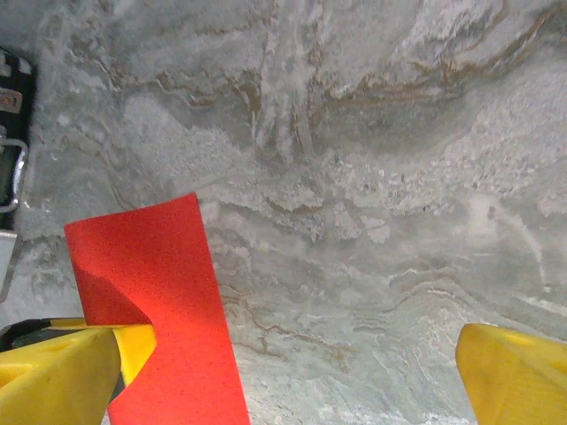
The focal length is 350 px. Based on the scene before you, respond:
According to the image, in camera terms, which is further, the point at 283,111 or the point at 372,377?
the point at 283,111

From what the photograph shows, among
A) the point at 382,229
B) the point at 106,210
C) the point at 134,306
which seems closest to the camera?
the point at 382,229

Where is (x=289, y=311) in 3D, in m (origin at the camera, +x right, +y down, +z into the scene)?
(0.003, 0.058, 0.202)

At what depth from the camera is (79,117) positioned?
14.63 inches

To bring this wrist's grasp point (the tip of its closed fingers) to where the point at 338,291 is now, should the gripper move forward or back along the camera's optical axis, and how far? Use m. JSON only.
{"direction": "forward", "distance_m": 0.090}

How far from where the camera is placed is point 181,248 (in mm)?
248

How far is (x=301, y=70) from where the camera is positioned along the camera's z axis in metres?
0.200

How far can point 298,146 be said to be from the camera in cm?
20.0

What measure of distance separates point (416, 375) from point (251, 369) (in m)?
0.105

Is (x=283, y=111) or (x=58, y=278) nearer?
(x=283, y=111)

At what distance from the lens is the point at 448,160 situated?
15.2cm

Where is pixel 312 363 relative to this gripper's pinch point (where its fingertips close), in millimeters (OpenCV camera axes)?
(14, 49, 99)

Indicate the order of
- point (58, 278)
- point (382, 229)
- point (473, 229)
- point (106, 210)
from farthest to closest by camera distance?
point (58, 278)
point (106, 210)
point (382, 229)
point (473, 229)

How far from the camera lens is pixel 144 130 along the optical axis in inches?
11.62

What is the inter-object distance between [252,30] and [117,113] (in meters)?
0.172

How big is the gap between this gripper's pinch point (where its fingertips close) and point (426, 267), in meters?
0.091

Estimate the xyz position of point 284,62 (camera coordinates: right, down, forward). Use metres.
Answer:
(0.000, -0.090, 0.207)

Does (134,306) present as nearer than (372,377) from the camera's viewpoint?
No

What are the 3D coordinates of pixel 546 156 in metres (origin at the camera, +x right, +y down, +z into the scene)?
(0.100, -0.022, 0.131)

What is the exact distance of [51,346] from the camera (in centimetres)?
8.1

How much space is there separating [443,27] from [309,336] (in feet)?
0.552

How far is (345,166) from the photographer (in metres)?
0.182

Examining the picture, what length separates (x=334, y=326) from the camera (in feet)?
0.606

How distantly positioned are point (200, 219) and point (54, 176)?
0.272 m

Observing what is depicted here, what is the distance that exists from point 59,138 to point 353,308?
399 mm

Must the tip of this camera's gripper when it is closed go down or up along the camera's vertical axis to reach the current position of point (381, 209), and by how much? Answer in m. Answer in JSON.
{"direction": "up", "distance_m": 0.037}

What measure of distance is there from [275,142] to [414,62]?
0.087m
